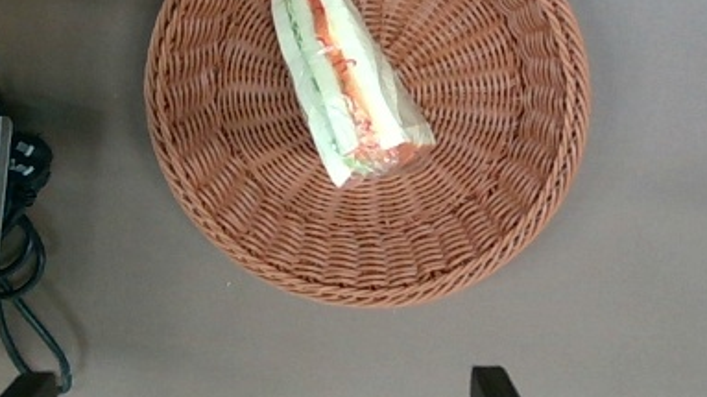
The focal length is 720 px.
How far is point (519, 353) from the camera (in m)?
0.572
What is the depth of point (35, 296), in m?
0.591
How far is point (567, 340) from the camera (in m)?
0.566
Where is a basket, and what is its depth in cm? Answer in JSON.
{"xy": [466, 10], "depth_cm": 49.1}
